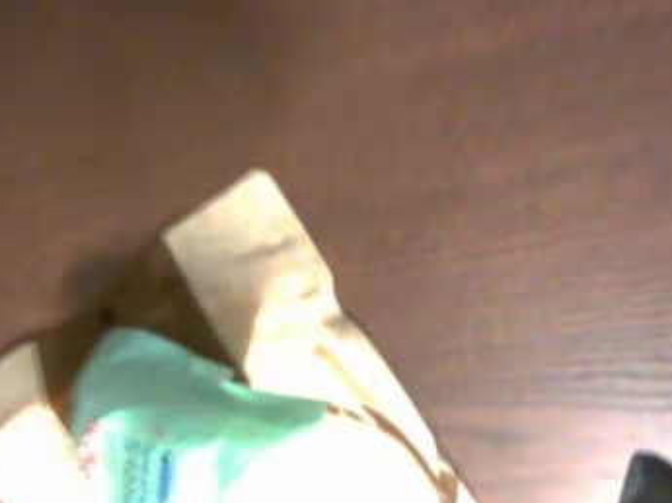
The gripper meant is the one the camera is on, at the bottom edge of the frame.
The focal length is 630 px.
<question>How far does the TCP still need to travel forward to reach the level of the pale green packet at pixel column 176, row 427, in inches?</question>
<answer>about 2.5 inches</answer>
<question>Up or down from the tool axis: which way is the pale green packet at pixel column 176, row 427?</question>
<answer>down</answer>
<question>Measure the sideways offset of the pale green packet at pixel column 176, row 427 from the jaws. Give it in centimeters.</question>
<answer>3.5 centimeters to the left</answer>
